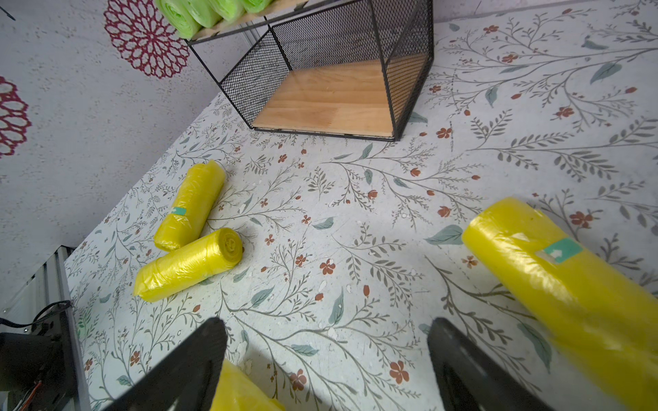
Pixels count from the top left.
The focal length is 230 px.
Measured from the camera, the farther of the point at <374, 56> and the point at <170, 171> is the point at <170, 171>.
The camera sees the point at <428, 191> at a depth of 24.6 cm.
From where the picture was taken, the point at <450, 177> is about 24.4 cm away.
